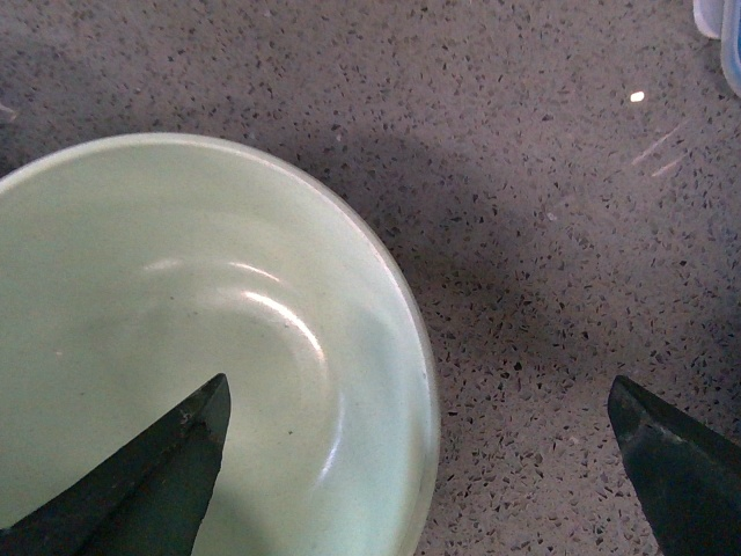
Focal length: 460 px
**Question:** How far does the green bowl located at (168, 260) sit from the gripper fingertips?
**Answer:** 3.6 inches.

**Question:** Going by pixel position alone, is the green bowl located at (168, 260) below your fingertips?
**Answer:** No.

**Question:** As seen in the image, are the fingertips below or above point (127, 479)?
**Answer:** Above.

